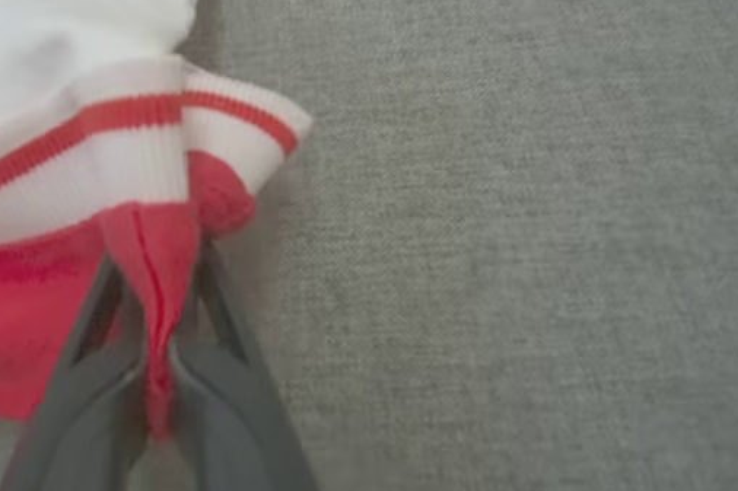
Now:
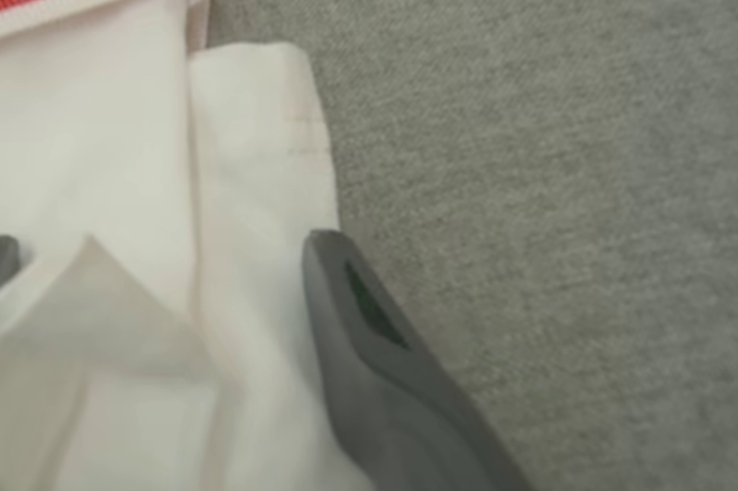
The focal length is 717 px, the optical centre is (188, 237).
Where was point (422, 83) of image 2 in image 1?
[342, 57]
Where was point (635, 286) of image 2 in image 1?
[448, 190]
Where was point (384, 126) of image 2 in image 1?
[310, 80]
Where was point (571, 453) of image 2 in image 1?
[382, 279]
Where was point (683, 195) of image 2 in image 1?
[494, 142]
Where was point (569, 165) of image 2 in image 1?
[426, 116]
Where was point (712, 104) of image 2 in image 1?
[530, 90]
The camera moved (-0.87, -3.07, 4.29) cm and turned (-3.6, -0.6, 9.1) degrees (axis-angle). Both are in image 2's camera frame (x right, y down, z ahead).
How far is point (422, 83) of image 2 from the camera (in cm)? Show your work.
Same point in image 1: (342, 57)
Lens distortion: small
Without the rotation = (342, 57) rotated by (3.6, 0.6, -9.1) degrees = (318, -15)
Parallax in x = 318 - 422 = -104 px
Pixels from centre = 318 - 188 = 130 px
Depth = (focal length · move right - pixels from centre · move ahead) / parallax = (717 · (-0.87) - 130 · 4.29) / (-104) = (-623.79 - 557.7) / (-104) = -1181.49 / (-104) = 11.4 cm
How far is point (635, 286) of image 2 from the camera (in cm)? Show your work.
Same point in image 1: (448, 190)
Lens distortion: small
Without the rotation = (448, 190) rotated by (3.6, 0.6, -9.1) degrees = (444, 103)
Parallax in x = 444 - 635 = -191 px
Pixels from centre = 444 - 188 = 256 px
Depth = (focal length · move right - pixels from centre · move ahead) / parallax = (717 · (-0.87) - 256 · 4.29) / (-191) = (-623.79 - 1098.24) / (-191) = -1722.03 / (-191) = 9.0 cm
